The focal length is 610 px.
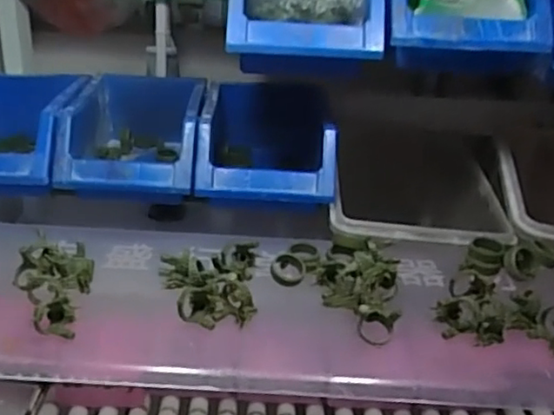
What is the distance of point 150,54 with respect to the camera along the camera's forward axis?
64.9 cm

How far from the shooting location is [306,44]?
0.473 metres

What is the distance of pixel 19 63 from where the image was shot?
0.645 metres

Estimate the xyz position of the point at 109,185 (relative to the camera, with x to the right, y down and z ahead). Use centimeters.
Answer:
(-14.7, -1.9, 52.4)

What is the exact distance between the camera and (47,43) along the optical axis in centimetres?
75.2

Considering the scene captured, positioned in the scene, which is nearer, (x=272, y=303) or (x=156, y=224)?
(x=272, y=303)

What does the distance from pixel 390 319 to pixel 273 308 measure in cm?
11.0

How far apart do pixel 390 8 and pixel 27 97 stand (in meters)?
0.424

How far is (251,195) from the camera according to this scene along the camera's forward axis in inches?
20.55

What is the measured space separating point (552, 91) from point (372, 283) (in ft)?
1.212

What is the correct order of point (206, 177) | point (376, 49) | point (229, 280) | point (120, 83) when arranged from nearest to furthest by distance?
point (229, 280), point (376, 49), point (206, 177), point (120, 83)

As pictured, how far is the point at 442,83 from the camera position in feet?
2.177

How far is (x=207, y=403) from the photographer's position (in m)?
0.488

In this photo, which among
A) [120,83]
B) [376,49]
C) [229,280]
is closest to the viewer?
[229,280]

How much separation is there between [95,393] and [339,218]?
0.244 metres

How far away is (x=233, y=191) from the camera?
1.736ft

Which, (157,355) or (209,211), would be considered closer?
(157,355)

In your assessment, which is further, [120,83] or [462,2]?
[120,83]

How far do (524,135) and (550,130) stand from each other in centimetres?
2.9

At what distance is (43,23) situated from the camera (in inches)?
29.22

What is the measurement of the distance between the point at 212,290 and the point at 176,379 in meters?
0.067

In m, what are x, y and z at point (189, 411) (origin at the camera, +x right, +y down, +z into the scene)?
(-0.070, 0.163, 0.478)

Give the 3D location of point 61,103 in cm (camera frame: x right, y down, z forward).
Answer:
(-20.2, -9.7, 55.7)
